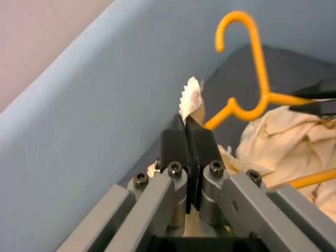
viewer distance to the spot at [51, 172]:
509 millimeters
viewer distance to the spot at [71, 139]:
512 millimeters
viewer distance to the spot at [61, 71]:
468 millimeters
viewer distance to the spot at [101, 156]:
603 millimeters
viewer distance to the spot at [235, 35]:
732 millimeters
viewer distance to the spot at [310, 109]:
230 millimeters
